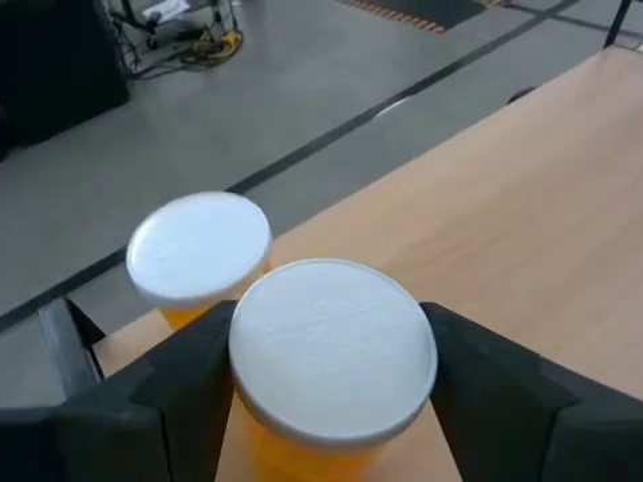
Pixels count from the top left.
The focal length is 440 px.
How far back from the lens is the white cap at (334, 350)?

0.091 metres

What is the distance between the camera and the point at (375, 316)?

0.098 metres

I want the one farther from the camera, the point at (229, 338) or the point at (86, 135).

the point at (86, 135)

